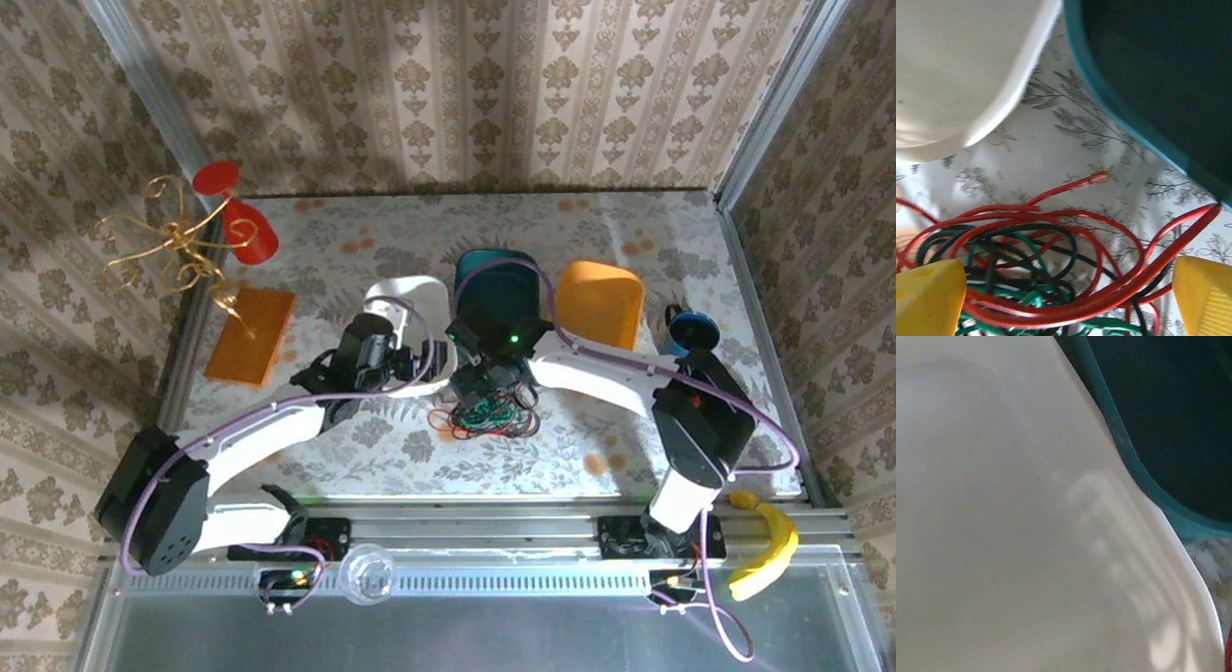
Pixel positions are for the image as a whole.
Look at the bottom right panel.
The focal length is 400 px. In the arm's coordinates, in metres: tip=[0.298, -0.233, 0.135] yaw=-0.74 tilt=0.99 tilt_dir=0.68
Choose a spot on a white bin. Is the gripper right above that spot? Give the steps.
White bin: at (924, 459)
Spot straight below the gripper: (1006, 640)
Error right in the image ≈ -0.051 m
Error up in the image ≈ 0.092 m
Image right, in the arm's axes = (cos(yaw), sin(yaw)) = (cos(-0.74), sin(-0.74)) = (0.738, -0.674)
Image up, in the arm's axes = (-sin(yaw), cos(yaw)) = (0.674, 0.738)
Move = error right · image right + error up · image up = -0.051 · (0.738, -0.674) + 0.092 · (0.674, 0.738) = (0.024, 0.102) m
Goal = tip + move = (0.298, -0.233) + (0.024, 0.102) = (0.322, -0.131) m
Distance to move = √(0.024² + 0.102²) = 0.105 m
Lined up (within 0.02 m)? 0.105 ≥ 0.02, so no
